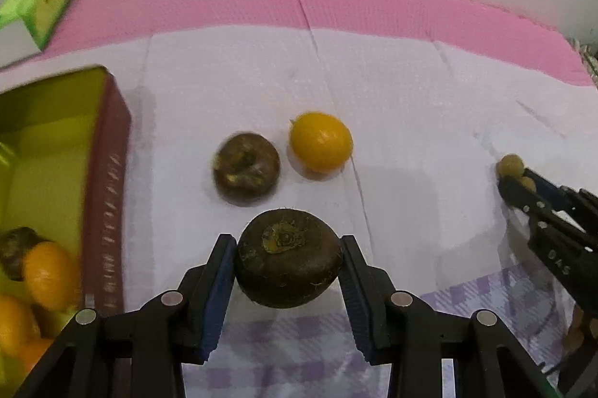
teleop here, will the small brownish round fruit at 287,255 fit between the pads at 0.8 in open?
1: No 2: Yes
1
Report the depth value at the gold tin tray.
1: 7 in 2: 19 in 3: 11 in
1
